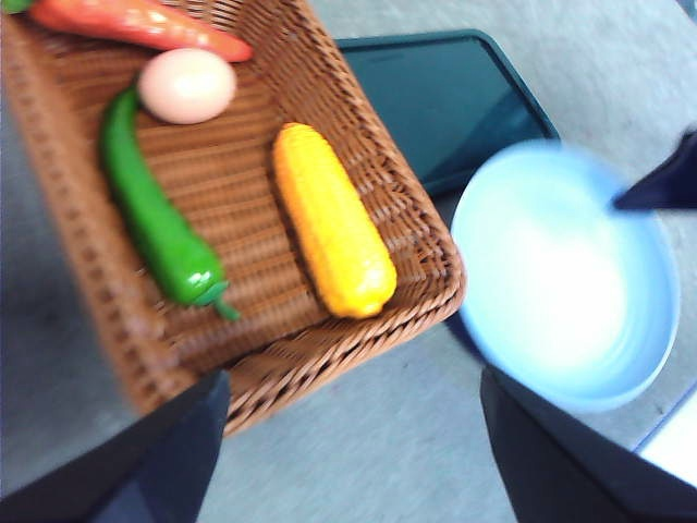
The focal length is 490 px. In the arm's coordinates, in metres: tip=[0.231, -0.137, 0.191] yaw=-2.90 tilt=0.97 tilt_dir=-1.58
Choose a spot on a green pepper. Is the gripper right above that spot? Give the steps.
Green pepper: at (157, 217)
Where the gripper would land: (244, 487)
Offset right in the picture ≈ -0.070 m
Offset up in the picture ≈ 0.119 m
Picture right, in the arm's axes = (cos(yaw), sin(yaw)) = (cos(-2.90), sin(-2.90)) = (-0.971, -0.239)
Picture up, in the arm's axes = (-sin(yaw), cos(yaw)) = (0.239, -0.971)
Move = offset right × picture right + offset up × picture up = -0.070 × (-0.971, -0.239) + 0.119 × (0.239, -0.971) = (0.096, -0.099) m
Goal = tip + move = (0.231, -0.137) + (0.096, -0.099) = (0.327, -0.236) m
Length of the move = √(0.096² + (-0.099)²) = 0.138 m
Lined up (within 0.02 m)? 0.138 ≥ 0.02, so no
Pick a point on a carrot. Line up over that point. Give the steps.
Carrot: at (142, 21)
Where the gripper would land: (244, 487)
Offset right in the picture ≈ -0.104 m
Offset up in the picture ≈ 0.245 m
Picture right, in the arm's axes = (cos(yaw), sin(yaw)) = (cos(-2.90), sin(-2.90)) = (-0.971, -0.239)
Picture up, in the arm's axes = (-sin(yaw), cos(yaw)) = (0.239, -0.971)
Move = offset right × picture right + offset up × picture up = -0.104 × (-0.971, -0.239) + 0.245 × (0.239, -0.971) = (0.160, -0.213) m
Goal = tip + move = (0.231, -0.137) + (0.160, -0.213) = (0.391, -0.350) m
Length of the move = √(0.160² + (-0.213)²) = 0.266 m
Lined up before the move (within 0.02 m)? 0.266 ≥ 0.02, so no
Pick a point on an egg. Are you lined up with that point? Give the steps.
Egg: at (188, 85)
Where the gripper would land: (244, 487)
Offset right in the picture ≈ -0.071 m
Offset up in the picture ≈ 0.211 m
Picture right, in the arm's axes = (cos(yaw), sin(yaw)) = (cos(-2.90), sin(-2.90)) = (-0.971, -0.239)
Picture up, in the arm's axes = (-sin(yaw), cos(yaw)) = (0.239, -0.971)
Move = offset right × picture right + offset up × picture up = -0.071 × (-0.971, -0.239) + 0.211 × (0.239, -0.971) = (0.119, -0.188) m
Goal = tip + move = (0.231, -0.137) + (0.119, -0.188) = (0.350, -0.325) m
Length of the move = √(0.119² + (-0.188)²) = 0.222 m
Lined up (within 0.02 m)? 0.222 ≥ 0.02, so no
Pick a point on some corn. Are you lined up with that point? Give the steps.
Corn: at (331, 217)
Where the gripper would land: (244, 487)
Offset right in the picture ≈ 0.024 m
Offset up in the picture ≈ 0.140 m
Picture right, in the arm's axes = (cos(yaw), sin(yaw)) = (cos(-2.90), sin(-2.90)) = (-0.971, -0.239)
Picture up, in the arm's axes = (-sin(yaw), cos(yaw)) = (0.239, -0.971)
Move = offset right × picture right + offset up × picture up = 0.024 × (-0.971, -0.239) + 0.140 × (0.239, -0.971) = (0.010, -0.142) m
Goal = tip + move = (0.231, -0.137) + (0.010, -0.142) = (0.241, -0.279) m
Length of the move = √(0.010² + (-0.142)²) = 0.142 m
Lined up (within 0.02 m)? 0.142 ≥ 0.02, so no
